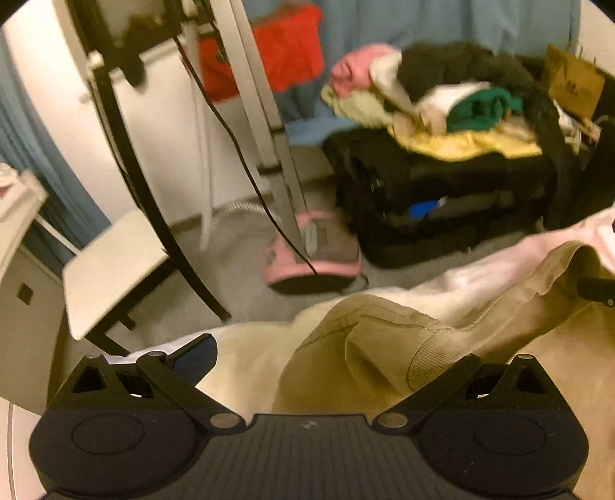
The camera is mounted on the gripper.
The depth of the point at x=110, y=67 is 13.5 inches.
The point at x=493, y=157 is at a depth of 20.3 inches.
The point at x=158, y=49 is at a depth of 27.9 inches.
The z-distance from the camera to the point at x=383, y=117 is 24.3 inches.
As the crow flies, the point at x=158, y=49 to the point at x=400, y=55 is 33.5 inches.
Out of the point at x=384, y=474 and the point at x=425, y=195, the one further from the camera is the point at x=425, y=195.
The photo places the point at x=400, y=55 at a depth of 21.4 inches.
